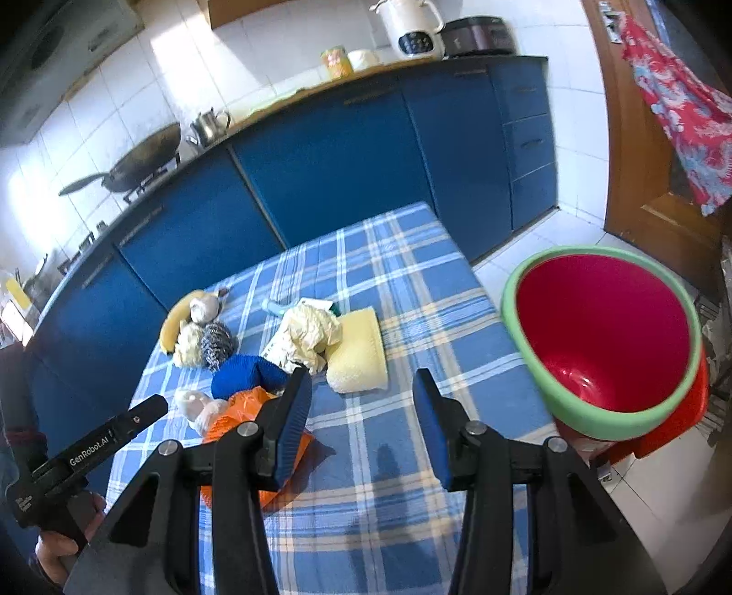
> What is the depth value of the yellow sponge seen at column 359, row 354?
23.4 centimeters
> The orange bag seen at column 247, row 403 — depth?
18.8 centimeters
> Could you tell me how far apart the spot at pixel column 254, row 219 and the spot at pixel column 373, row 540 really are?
67.7 centimeters
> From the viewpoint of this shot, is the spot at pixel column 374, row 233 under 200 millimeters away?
no
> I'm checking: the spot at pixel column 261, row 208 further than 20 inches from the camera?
yes
